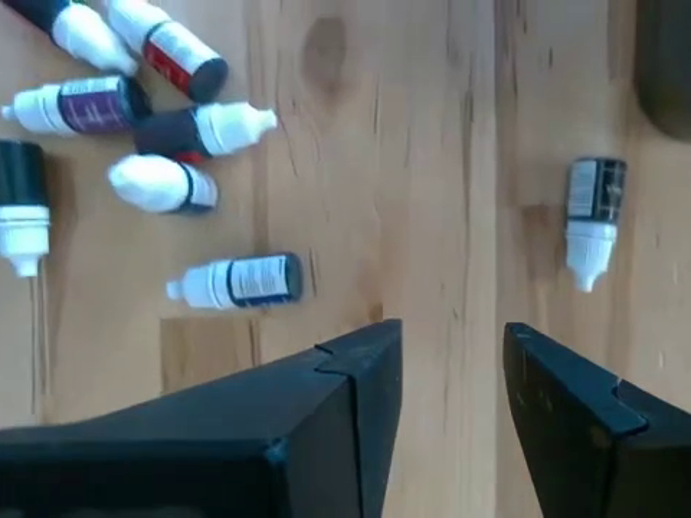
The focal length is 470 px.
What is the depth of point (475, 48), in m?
0.179
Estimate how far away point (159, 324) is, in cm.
18.3
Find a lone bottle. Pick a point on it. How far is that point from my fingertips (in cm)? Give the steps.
Where the fingertips would meet: pixel (458, 341), depth ≈ 10.9 cm
Lone bottle: pixel (592, 220), depth ≈ 16.7 cm
Forward = object depth - fingertip depth = 16.7 - 10.9 = 5.8 cm
Right of the fingertips ≈ 5.3 cm
Down from the fingertips ≈ -3.3 cm
Straight-line distance = √(forward² + right² + down²) = √(5.8² + 5.3² + (-3.3)²) = 8.5 cm
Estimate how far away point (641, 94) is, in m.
0.181
